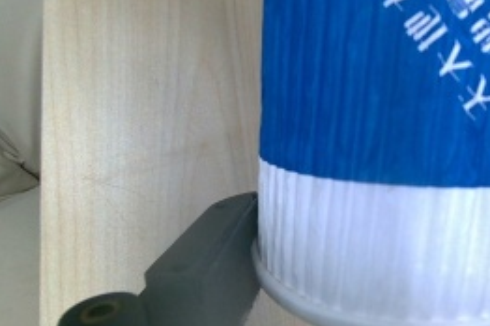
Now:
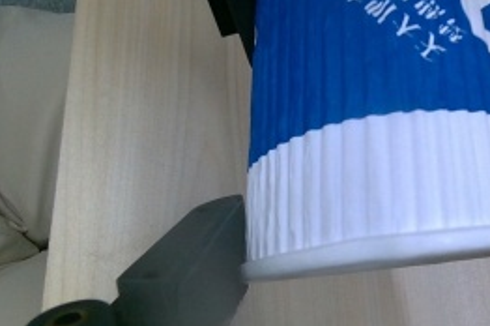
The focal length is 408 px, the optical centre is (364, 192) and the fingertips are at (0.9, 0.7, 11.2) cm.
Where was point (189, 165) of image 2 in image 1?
[186, 83]
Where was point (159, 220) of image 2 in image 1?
[156, 141]
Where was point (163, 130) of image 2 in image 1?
[154, 43]
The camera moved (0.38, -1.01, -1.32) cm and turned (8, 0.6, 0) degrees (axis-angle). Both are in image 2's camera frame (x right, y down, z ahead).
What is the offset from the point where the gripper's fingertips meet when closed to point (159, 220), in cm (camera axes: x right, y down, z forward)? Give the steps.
Same point in image 1: (156, 141)
Lens distortion: small
With the camera's turn undone = (156, 141) rotated by (-8, -0.6, 0) degrees = (152, 198)
Disparity in y = 198 - 220 = -22 px
Pixels from centre = 198 - 192 = 6 px
Depth = (focal length * move down - pixels from centre * move ahead) / disparity = (408 * (-1.01) - 6 * (-1.32)) / (-22) = (-412.08 - (-7.92)) / (-22) = -404.16 / (-22) = 18.4 cm
Right of the camera = (x - centre x) * depth / focal length = (159 - 364) * 18.4 / 408 = -9.2 cm
Down from the camera = (y - centre y) * depth / focal length = (220 - 192) * 18.4 / 408 = 1.3 cm
From the fingertips = (right, down, depth) - fingertips = (-9.2, 1.3, 18.4) - (0.9, 0.7, 11.2) = (-10.1, 0.6, 7.2) cm
Would closing now pinch that exact spot? no
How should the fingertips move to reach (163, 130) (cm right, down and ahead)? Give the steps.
Same point in image 1: (154, 43)
Lens distortion: small
With the camera's turn undone = (154, 43) rotated by (-8, -0.6, 0) degrees = (157, 104)
Disparity in y = 104 - 130 = -26 px
Pixels from centre = 104 - 192 = -88 px
Depth = (focal length * move down - pixels from centre * move ahead) / disparity = (408 * (-1.01) - (-88) * (-1.32)) / (-26) = (-412.08 - 116.16) / (-26) = -528.24 / (-26) = 20.3 cm
Right of the camera = (x - centre x) * depth / focal length = (163 - 364) * 20.3 / 408 = -10.0 cm
Down from the camera = (y - centre y) * depth / focal length = (130 - 192) * 20.3 / 408 = -3.1 cm
From the fingertips = (right, down, depth) - fingertips = (-10.0, -3.1, 20.3) - (0.9, 0.7, 11.2) = (-10.9, -3.8, 9.1) cm
Would closing now pinch that exact spot? no
